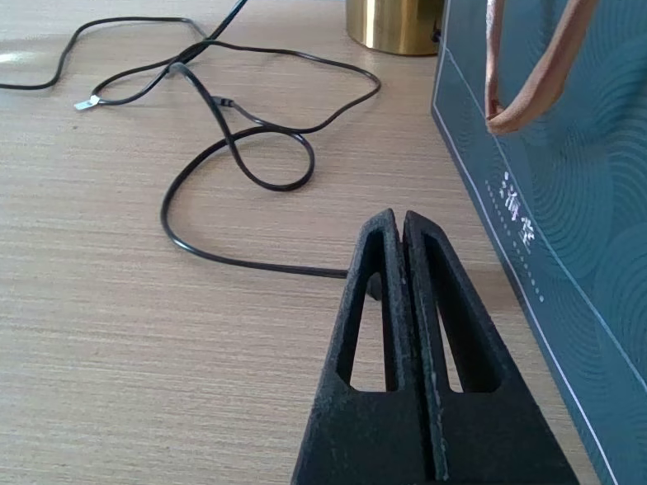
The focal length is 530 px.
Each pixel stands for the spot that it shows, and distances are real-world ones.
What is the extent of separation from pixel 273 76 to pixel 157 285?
0.713 feet

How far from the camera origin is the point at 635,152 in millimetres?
152

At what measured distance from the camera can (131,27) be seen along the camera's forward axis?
0.50 meters

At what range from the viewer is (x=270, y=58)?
1.459 ft

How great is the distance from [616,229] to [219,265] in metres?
0.19

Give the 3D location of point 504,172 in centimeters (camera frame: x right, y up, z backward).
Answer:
(8.5, 3.3, -24.4)

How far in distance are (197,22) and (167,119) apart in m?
0.16

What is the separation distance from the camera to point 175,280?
0.919 ft

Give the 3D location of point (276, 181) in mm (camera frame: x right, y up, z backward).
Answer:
(-29, 37, -332)

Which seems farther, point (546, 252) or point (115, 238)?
point (115, 238)

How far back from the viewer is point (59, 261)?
295 mm

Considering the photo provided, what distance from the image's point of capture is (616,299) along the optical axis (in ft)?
0.56

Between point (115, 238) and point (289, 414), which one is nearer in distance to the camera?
point (289, 414)

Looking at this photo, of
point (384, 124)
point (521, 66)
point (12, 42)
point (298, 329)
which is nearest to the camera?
point (521, 66)

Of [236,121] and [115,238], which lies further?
[236,121]

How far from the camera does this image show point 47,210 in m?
0.33

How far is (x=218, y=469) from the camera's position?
209 millimetres

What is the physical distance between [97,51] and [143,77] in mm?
67

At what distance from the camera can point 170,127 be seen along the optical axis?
0.38m

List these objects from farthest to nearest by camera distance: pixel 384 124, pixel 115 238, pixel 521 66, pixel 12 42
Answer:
pixel 12 42 → pixel 384 124 → pixel 115 238 → pixel 521 66

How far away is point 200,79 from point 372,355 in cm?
28.2

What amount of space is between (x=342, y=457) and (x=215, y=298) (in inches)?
8.11

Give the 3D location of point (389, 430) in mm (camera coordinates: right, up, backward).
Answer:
(10, -27, -76)
